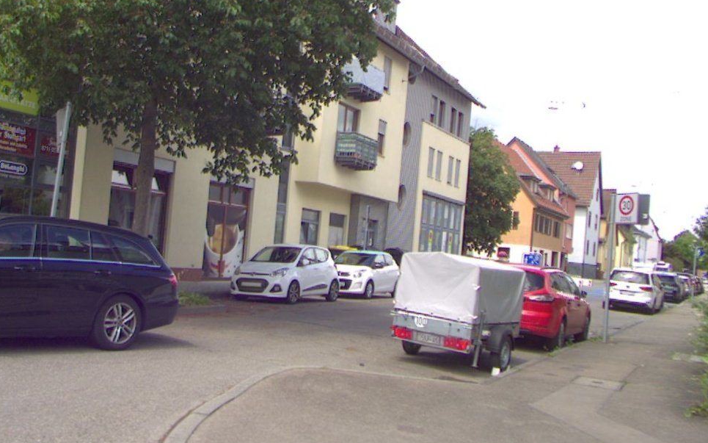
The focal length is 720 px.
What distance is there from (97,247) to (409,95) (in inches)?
1129

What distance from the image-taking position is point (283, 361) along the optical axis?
924 cm

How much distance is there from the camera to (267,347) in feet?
33.8

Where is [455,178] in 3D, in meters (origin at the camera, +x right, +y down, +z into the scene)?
(5.78, -2.37, 43.74)

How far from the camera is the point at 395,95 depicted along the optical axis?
3386 cm

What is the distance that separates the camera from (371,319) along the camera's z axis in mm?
15559

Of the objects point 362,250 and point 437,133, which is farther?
point 437,133

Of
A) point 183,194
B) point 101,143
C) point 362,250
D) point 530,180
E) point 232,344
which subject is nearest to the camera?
point 232,344

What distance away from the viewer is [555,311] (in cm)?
1358

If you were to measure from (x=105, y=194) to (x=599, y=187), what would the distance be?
7216 centimetres

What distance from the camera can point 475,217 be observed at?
48.4 metres

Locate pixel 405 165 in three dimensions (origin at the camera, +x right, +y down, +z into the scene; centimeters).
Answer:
(244, -269, 3699)

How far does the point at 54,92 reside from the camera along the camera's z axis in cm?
1171

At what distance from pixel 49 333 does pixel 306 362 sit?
3.33 meters

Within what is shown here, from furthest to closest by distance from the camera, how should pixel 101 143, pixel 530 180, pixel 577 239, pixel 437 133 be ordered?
pixel 577 239 > pixel 530 180 > pixel 437 133 > pixel 101 143

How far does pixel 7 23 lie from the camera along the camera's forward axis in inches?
384

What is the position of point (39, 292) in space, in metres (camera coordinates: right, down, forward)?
(-3.34, 0.72, 7.31)

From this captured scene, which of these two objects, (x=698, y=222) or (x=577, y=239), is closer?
(x=698, y=222)

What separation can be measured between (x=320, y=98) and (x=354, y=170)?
15.4m

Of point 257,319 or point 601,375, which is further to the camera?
point 257,319

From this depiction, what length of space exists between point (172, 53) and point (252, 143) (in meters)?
3.51

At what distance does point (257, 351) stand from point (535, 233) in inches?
1945

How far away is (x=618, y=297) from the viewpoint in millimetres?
29567
